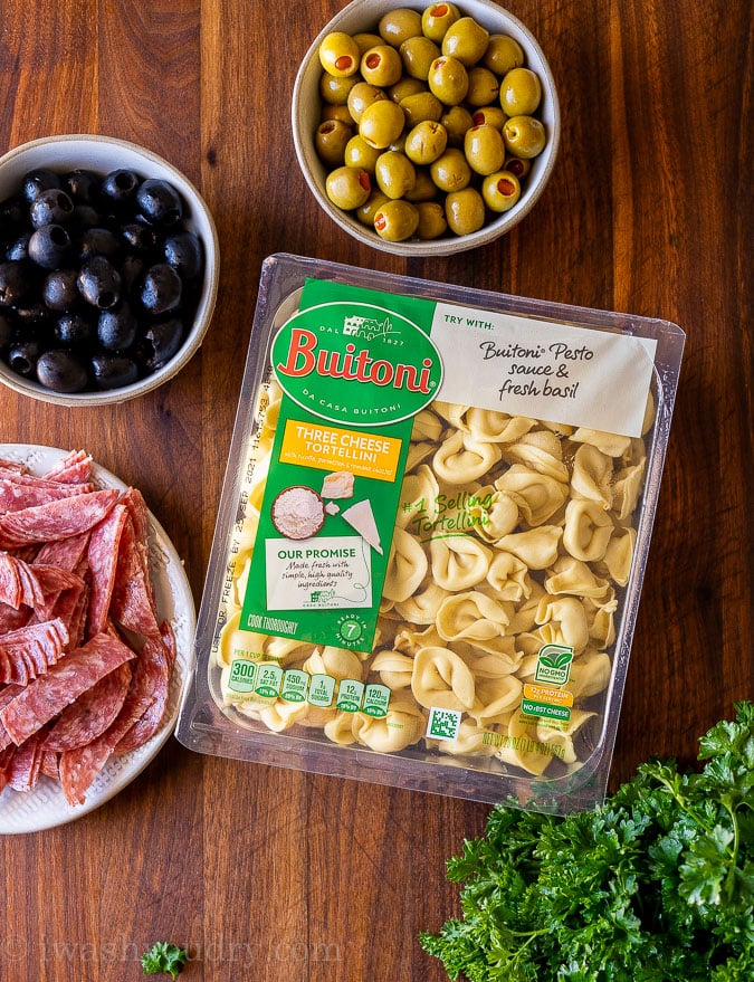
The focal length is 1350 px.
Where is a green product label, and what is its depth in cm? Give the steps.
Location: (337, 460)
Endpoints: (304, 638), (368, 289)
Size in pixels = sqrt((368 - 304)^2 + (638 - 289)^2) = 355 px
Real size ≈ 16.6 cm
Depth = focal length * real size / size in pixels = 1350 * 16.6 / 355 = 63.1 cm
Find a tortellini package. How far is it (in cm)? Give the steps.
Location: (432, 536)
Endpoints: (383, 782), (482, 295)
Size in pixels = sqrt((482 - 383)^2 + (782 - 295)^2) = 497 px
Real size ≈ 23.3 cm
Depth = focal length * real size / size in pixels = 1350 * 23.3 / 497 = 63.3 cm
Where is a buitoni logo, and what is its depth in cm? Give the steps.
Location: (356, 363)
Endpoints: (274, 348), (439, 379)
Size in pixels = sqrt((439 - 274)^2 + (379 - 348)^2) = 168 px
Real size ≈ 7.9 cm
Depth = focal length * real size / size in pixels = 1350 * 7.9 / 168 = 63.5 cm
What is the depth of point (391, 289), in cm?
65.1
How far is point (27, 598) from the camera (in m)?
0.64
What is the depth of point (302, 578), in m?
0.63
